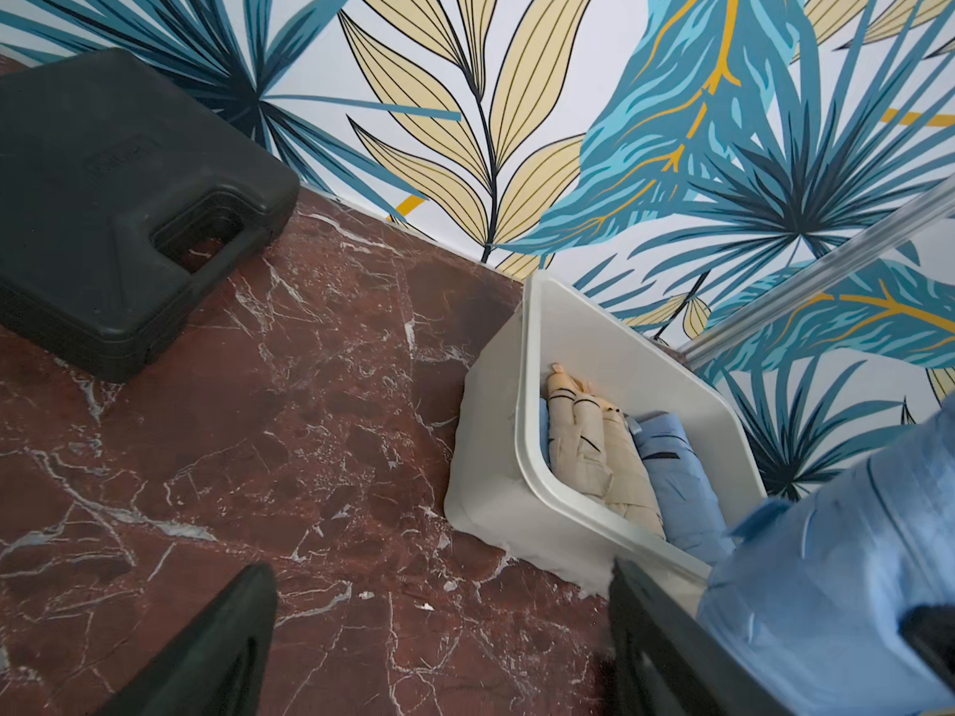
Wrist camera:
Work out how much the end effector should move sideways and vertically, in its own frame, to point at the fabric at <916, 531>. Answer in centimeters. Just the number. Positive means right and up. (+17.6, -3.9)
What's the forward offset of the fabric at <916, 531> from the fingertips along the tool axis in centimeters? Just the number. 4.4
